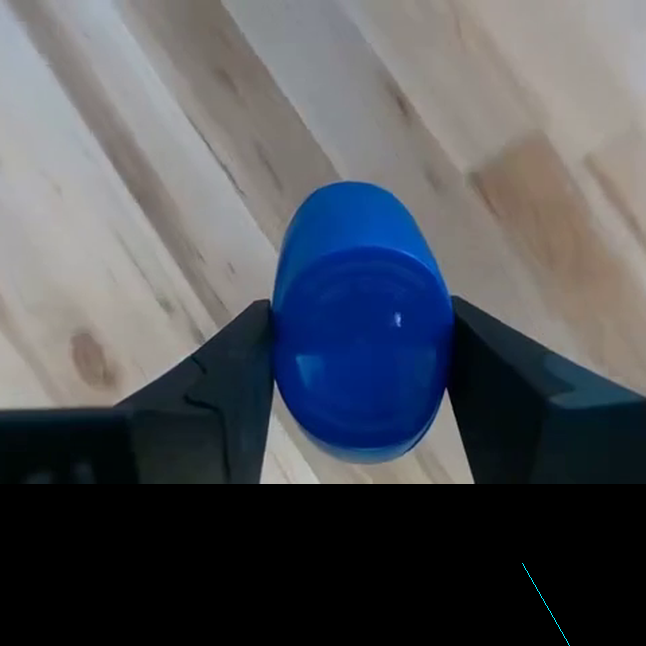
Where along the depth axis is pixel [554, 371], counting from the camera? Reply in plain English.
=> From the lens, pixel [554, 371] is about 0.069 m away.
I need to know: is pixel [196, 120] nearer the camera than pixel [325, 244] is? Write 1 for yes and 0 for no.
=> 0
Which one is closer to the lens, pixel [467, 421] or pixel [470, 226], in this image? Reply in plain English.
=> In this photo, of pixel [467, 421] and pixel [470, 226], the one closer to the camera is pixel [467, 421].
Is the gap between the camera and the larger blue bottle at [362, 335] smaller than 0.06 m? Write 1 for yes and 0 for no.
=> 0
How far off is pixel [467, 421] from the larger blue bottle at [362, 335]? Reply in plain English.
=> The distance from the larger blue bottle at [362, 335] to pixel [467, 421] is 0.027 m.
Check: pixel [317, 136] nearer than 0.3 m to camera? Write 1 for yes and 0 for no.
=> 1
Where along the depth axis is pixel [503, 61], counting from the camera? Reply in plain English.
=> The distance from the camera to pixel [503, 61] comes out to 0.189 m.
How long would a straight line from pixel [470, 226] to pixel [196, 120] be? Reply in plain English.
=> The vector from pixel [470, 226] to pixel [196, 120] has a length of 0.135 m.
